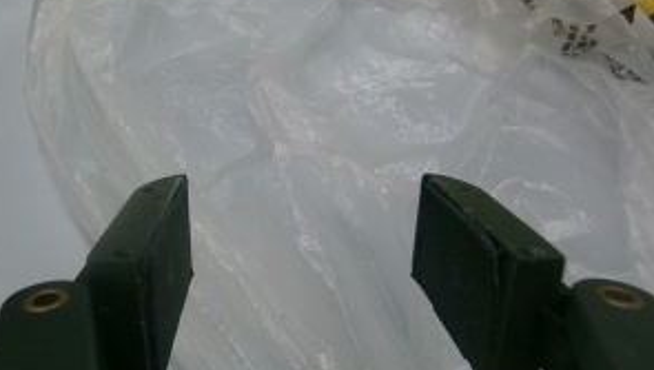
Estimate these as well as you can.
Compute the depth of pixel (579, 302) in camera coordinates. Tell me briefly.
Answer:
About 7.3cm from the camera.
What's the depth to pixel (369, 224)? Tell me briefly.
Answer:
I'd estimate 16.9cm.
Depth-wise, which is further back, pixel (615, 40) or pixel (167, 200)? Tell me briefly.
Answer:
The more distant is pixel (615, 40).
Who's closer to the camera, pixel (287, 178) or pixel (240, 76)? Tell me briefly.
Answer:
It looks like pixel (287, 178) is nearer.
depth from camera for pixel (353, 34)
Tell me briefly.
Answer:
Approximately 21.3cm.
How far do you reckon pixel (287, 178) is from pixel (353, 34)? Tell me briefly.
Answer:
Somewhere around 7.5cm.
